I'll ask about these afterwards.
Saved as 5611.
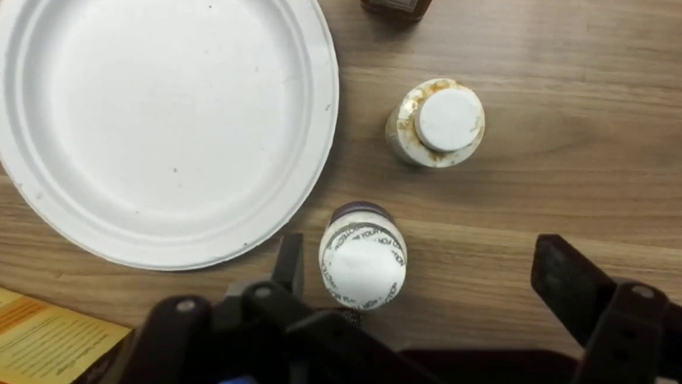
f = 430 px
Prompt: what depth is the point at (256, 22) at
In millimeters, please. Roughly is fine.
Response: 271 millimetres

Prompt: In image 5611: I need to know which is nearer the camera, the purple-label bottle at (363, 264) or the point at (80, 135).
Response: the purple-label bottle at (363, 264)

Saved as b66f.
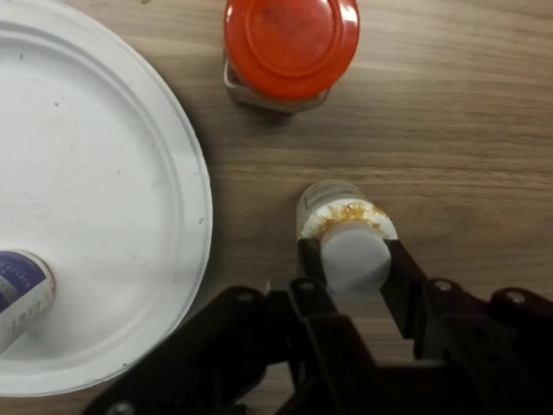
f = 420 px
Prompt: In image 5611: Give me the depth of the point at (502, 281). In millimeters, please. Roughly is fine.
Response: 285 millimetres

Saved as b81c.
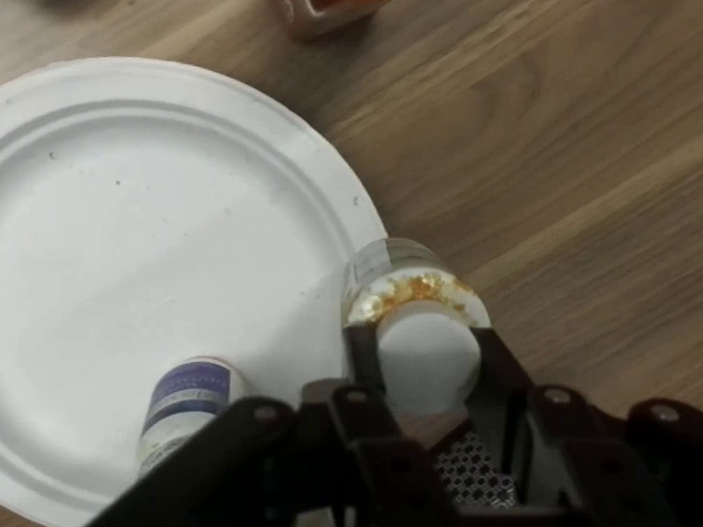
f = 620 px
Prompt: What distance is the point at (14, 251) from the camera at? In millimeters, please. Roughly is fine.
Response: 257 millimetres

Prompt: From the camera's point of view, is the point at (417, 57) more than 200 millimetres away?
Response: yes

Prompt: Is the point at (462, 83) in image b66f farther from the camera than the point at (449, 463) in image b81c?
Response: no

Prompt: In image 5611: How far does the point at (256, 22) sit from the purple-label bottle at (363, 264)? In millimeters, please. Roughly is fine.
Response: 172 millimetres

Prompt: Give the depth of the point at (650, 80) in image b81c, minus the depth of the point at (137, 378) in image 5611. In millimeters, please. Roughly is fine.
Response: 212 millimetres

